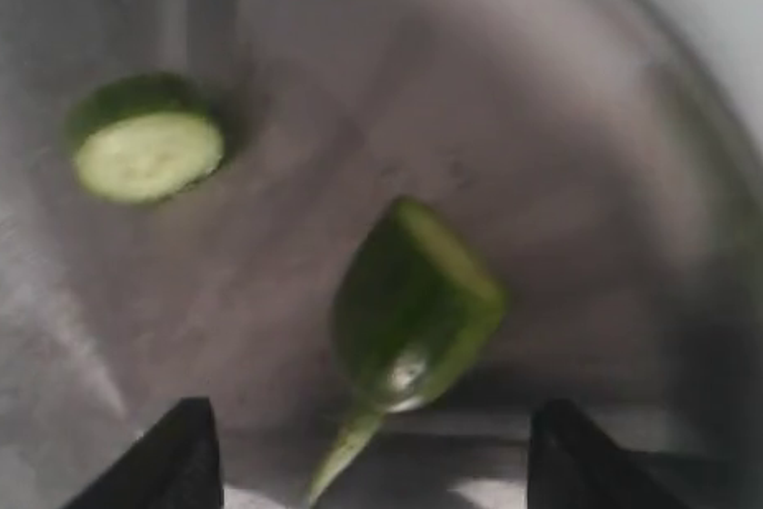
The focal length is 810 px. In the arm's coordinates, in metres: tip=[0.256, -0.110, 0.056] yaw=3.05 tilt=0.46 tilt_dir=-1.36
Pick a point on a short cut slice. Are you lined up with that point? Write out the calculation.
Short cut slice: at (149, 149)
Spot straight below the gripper: (399, 424)
Offset right in the image ≈ -0.042 m
Offset up in the image ≈ 0.050 m
Image right, in the arm's axes = (cos(yaw), sin(yaw)) = (cos(3.05), sin(3.05)) = (-0.996, 0.091)
Image up, in the arm's axes = (-sin(yaw), cos(yaw)) = (-0.091, -0.996)
Move = offset right * image right + offset up * image up = -0.042 * (-0.996, 0.091) + 0.050 * (-0.091, -0.996) = (0.037, -0.054) m
Goal = tip + move = (0.256, -0.110) + (0.037, -0.054) = (0.293, -0.164) m
Distance to move = sqrt(0.037^2 + (-0.054)^2) = 0.065 m
Lined up (within 0.02 m)? 0.065 >= 0.02, so no
